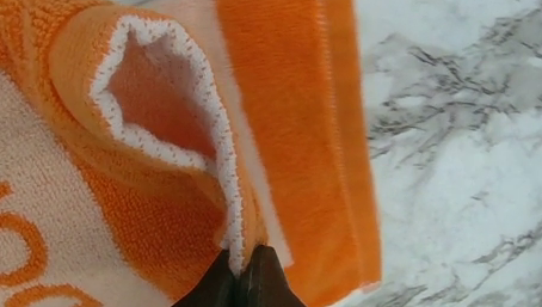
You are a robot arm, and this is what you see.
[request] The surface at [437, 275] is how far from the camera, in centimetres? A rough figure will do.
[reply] 33 centimetres
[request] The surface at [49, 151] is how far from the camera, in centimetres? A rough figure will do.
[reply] 15 centimetres
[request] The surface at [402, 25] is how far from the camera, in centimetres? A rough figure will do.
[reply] 26 centimetres
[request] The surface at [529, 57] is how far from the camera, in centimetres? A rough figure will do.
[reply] 31 centimetres
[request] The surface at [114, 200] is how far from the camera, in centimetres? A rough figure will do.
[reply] 16 centimetres
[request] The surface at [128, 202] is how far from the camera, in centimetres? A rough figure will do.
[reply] 16 centimetres
